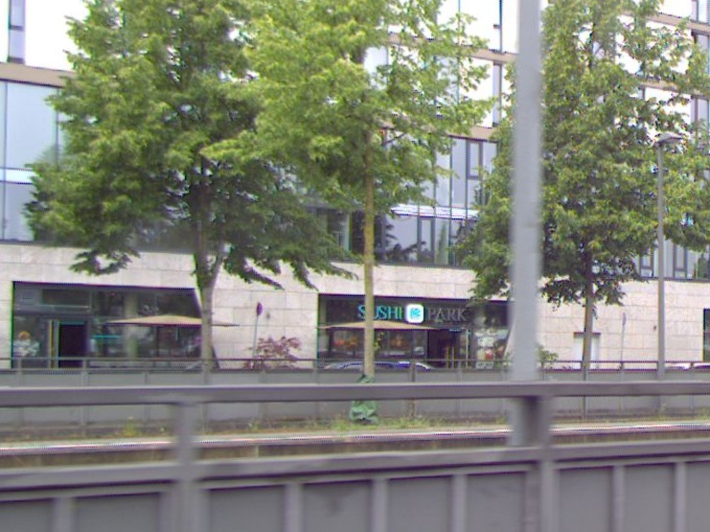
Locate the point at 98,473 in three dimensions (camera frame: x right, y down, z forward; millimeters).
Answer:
(-2405, 1973, 10931)

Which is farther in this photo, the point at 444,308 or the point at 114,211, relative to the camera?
the point at 444,308

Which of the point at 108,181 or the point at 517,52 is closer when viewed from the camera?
the point at 517,52

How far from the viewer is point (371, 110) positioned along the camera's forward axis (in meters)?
14.9

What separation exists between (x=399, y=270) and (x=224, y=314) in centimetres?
675

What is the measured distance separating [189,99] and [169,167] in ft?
14.7

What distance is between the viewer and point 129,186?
2437 cm

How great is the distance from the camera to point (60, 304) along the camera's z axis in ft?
120

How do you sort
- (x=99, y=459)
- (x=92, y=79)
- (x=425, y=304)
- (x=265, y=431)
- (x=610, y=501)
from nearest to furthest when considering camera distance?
1. (x=610, y=501)
2. (x=99, y=459)
3. (x=265, y=431)
4. (x=92, y=79)
5. (x=425, y=304)

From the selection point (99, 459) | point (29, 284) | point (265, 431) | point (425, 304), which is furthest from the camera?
point (425, 304)

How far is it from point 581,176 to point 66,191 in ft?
43.4

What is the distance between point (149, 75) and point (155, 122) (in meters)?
1.98

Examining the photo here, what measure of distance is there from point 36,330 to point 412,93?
82.5ft

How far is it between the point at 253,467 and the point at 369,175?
16.6 ft

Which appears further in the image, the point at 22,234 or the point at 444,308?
the point at 444,308

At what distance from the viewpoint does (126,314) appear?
124 ft

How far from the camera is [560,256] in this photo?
2714cm

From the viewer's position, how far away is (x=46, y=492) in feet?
33.6

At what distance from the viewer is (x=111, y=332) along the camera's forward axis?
145ft

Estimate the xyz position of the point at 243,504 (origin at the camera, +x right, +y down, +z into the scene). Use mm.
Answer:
(-866, 1874, 8791)

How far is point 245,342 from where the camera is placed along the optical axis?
128 feet

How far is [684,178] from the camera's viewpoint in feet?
81.8

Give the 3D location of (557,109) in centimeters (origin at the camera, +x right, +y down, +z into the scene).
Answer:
(574, -432, 2910)
